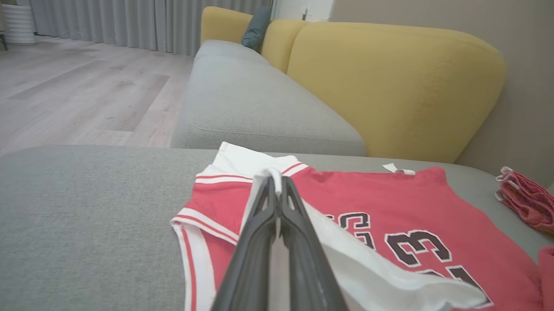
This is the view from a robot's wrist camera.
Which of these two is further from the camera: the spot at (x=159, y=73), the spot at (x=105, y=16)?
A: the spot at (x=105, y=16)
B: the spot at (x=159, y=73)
A
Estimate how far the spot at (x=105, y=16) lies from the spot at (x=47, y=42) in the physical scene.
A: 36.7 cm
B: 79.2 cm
B
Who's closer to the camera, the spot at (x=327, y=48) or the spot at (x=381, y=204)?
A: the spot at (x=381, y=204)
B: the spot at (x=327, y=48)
A
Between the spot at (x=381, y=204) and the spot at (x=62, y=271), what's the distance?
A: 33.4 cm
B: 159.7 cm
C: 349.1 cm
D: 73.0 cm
A
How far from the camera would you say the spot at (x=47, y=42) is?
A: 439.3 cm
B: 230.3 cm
B
